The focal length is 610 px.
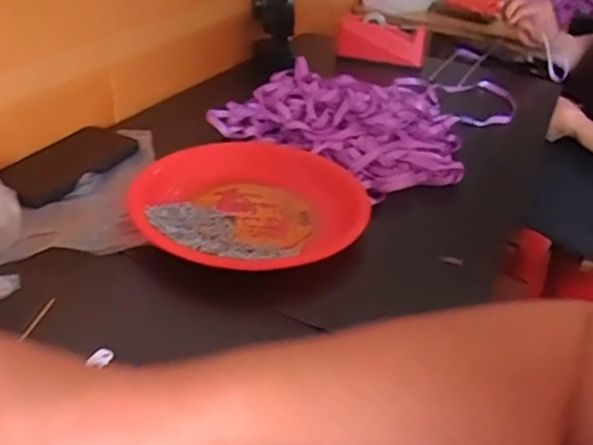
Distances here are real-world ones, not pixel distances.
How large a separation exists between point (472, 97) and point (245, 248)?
2.070 ft

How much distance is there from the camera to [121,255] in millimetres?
542

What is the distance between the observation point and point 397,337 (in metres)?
0.308

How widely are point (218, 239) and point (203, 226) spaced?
2.8 centimetres

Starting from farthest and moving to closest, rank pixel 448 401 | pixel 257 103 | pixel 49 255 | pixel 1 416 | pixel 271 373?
1. pixel 257 103
2. pixel 49 255
3. pixel 448 401
4. pixel 271 373
5. pixel 1 416

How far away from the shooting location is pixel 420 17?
4.543ft

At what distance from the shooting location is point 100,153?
28.71 inches

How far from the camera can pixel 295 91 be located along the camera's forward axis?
78.1 centimetres

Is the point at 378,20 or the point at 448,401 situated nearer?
the point at 448,401

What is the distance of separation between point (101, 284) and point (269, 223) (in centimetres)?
16.6

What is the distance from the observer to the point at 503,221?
1204mm

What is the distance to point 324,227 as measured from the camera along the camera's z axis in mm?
582

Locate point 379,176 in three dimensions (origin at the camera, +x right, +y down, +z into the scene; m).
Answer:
(0.091, -0.051, 0.678)

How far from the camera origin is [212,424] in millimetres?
249

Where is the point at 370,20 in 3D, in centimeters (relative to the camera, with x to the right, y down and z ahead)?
(12.4, -34.1, 103.6)

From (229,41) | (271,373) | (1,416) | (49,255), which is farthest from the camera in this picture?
(229,41)

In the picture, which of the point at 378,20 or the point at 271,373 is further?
the point at 378,20

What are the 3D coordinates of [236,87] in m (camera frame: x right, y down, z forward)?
(-0.103, -0.230, 1.044)

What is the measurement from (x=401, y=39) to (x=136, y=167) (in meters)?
0.582

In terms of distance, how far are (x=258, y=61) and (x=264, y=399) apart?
2.755ft

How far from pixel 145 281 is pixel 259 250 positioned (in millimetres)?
104

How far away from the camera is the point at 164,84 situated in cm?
84.0

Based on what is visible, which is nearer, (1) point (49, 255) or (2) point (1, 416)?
(2) point (1, 416)
